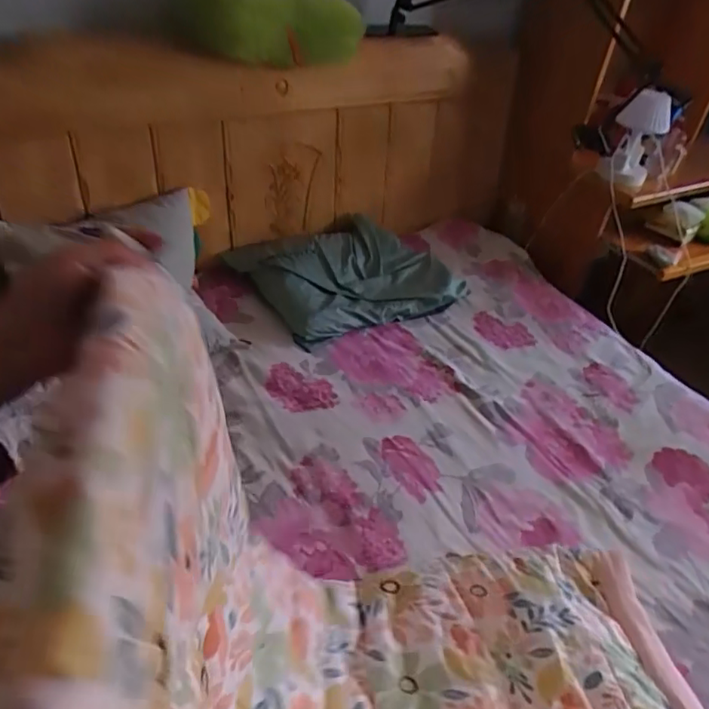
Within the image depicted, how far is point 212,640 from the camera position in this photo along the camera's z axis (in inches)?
18.54

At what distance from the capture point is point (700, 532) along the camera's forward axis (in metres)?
1.02

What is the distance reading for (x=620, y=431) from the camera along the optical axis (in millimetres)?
1199

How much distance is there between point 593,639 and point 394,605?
0.27 m

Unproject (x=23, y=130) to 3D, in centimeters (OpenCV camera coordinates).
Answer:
(-67.6, -45.6, 119.7)

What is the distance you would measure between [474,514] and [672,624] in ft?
1.08

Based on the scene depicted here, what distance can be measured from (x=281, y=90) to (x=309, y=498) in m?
0.85

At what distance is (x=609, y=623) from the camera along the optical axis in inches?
32.34

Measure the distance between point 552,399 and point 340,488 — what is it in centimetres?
51.8

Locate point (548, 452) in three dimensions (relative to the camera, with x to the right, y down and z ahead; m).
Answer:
(0.374, 0.188, 1.129)

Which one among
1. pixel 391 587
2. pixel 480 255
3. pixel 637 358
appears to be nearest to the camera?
pixel 391 587

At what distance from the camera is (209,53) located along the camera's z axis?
1.15 meters

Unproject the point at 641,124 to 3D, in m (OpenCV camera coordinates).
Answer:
(0.700, -0.562, 1.431)

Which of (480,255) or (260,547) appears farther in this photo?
(480,255)

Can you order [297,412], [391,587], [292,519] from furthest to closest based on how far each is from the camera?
1. [297,412]
2. [292,519]
3. [391,587]

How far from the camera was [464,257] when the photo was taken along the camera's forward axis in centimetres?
163.6

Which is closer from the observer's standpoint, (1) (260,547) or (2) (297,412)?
(1) (260,547)

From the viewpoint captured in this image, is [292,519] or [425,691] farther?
[292,519]

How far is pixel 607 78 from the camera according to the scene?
5.424ft

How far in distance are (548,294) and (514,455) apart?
1.936ft

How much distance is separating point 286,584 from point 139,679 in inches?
18.17

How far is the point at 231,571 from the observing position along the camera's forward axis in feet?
1.80

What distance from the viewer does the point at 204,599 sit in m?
0.46
